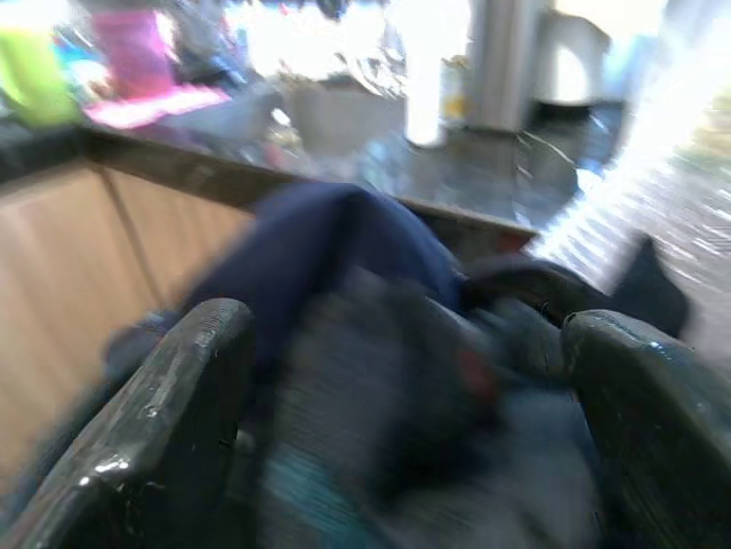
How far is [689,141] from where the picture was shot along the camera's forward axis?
247mm

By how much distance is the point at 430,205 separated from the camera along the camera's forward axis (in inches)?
22.59

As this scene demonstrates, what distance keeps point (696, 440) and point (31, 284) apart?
3.562 feet

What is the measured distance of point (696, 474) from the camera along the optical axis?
0.063m

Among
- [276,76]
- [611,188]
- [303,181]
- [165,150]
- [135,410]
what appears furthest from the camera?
[276,76]

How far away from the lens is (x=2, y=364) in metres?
0.892

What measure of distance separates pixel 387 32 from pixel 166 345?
1.005 m

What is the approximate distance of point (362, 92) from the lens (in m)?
1.053

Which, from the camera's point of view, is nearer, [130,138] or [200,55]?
[130,138]

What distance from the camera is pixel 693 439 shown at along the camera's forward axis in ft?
0.206

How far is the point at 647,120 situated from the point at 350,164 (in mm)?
481

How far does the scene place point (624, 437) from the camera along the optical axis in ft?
0.260

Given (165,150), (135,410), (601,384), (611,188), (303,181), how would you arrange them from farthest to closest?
(165,150) > (303,181) > (611,188) > (601,384) > (135,410)

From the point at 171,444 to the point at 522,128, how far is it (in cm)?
80.3

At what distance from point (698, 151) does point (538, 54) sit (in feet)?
1.843

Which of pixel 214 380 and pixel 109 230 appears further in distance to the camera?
pixel 109 230

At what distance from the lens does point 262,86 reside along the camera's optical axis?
112.3 cm

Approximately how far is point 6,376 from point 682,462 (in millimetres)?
1136

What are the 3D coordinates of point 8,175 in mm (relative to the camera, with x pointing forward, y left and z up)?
(864, 678, 194)

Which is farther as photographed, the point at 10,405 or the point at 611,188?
the point at 10,405

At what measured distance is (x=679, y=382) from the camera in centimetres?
6.8

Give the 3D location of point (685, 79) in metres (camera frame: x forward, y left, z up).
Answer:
(0.259, -0.180, 0.113)

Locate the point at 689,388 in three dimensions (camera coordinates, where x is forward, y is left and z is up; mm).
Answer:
(67, -47, -16)
